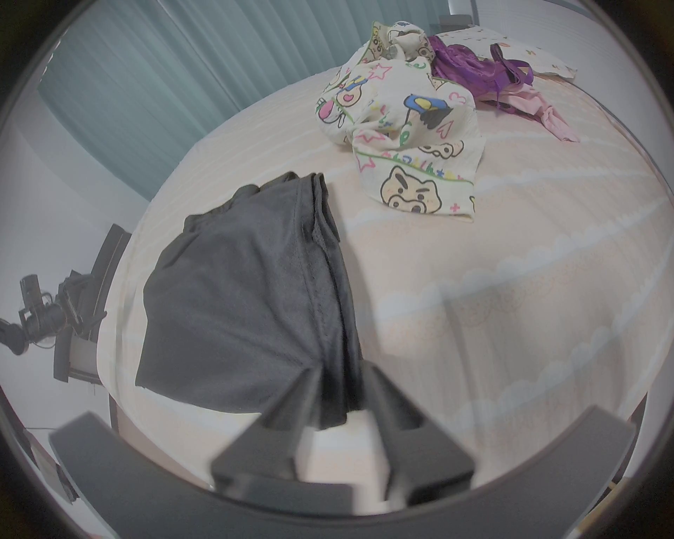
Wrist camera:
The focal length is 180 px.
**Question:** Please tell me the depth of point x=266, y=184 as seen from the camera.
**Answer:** 0.205 m

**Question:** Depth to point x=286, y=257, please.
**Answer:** 0.164 m

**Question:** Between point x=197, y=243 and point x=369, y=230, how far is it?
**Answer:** 0.241 m

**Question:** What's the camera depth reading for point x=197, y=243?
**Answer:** 0.222 m

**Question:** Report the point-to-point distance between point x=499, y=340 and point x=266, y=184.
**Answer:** 0.267 m

